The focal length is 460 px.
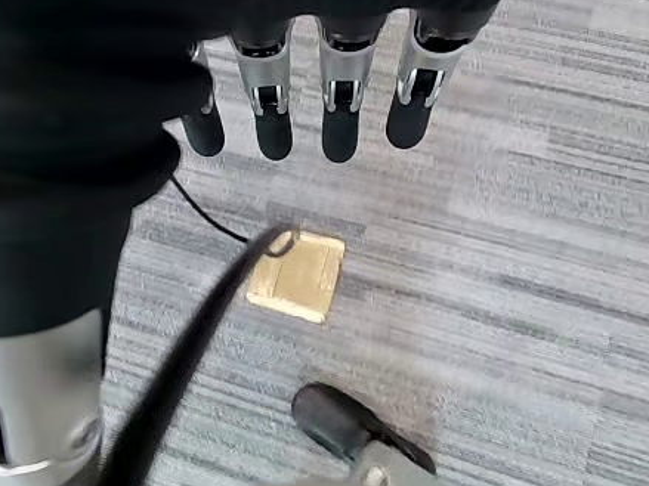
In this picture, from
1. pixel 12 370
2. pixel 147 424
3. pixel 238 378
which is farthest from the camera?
pixel 238 378

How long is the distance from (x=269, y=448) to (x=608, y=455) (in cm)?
39.9

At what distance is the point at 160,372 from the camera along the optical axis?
0.402 feet

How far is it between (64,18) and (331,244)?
56.8 cm

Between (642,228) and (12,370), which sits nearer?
(12,370)

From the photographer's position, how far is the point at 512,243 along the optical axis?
0.602m

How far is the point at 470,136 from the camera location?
636mm

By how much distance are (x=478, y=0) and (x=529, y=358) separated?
56.7 cm

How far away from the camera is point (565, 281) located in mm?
587

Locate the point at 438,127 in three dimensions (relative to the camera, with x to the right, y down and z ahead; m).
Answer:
(0.152, -0.155, 0.644)

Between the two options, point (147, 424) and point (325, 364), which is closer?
point (147, 424)

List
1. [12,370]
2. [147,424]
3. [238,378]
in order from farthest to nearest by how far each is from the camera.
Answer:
1. [238,378]
2. [147,424]
3. [12,370]

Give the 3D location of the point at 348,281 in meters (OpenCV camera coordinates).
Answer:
(0.031, 0.050, 0.609)

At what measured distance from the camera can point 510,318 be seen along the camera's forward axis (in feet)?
1.928

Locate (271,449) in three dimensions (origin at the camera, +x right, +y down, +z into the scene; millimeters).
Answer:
(-67, 260, 572)

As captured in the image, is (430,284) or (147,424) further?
(430,284)

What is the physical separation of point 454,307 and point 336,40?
49.9 centimetres

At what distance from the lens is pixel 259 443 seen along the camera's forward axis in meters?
0.573

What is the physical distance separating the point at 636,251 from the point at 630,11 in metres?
0.327

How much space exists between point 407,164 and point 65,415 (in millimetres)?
593

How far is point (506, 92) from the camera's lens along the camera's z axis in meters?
0.645

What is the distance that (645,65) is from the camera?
0.640 m

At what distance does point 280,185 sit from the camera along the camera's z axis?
2.069 ft
